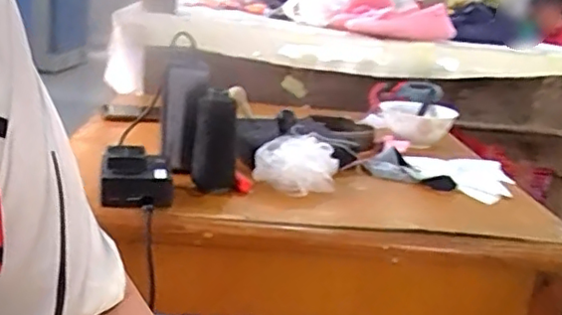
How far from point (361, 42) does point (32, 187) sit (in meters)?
1.01

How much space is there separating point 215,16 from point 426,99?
78.9 cm

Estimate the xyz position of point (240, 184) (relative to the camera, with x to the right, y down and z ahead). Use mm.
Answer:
(-46, 30, 696)

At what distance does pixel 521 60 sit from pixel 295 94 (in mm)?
486

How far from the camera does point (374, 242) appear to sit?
2.075 ft

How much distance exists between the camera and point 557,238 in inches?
25.65

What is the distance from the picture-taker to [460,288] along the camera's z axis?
635mm

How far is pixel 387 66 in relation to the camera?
1215 millimetres

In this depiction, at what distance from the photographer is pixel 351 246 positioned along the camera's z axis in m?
0.63

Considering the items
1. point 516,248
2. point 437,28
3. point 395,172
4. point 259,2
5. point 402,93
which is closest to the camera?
point 516,248

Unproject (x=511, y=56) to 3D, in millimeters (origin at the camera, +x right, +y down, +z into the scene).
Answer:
(504, -221, 1347)

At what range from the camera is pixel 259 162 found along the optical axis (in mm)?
718

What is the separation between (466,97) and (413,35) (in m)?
0.17

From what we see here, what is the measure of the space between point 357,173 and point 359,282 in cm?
23.2

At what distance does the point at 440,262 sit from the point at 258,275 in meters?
0.19

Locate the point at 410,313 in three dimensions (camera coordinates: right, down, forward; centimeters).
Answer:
(13.4, 16.2, 63.8)

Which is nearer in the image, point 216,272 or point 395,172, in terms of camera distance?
point 216,272

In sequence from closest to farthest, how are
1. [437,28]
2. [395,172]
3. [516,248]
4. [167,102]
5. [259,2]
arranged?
[516,248] → [167,102] → [395,172] → [437,28] → [259,2]

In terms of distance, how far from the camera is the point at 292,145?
730mm

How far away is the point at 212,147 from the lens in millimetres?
677

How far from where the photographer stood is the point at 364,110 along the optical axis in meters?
1.20

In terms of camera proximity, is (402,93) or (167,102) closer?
(167,102)

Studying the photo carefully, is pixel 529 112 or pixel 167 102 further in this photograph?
pixel 529 112
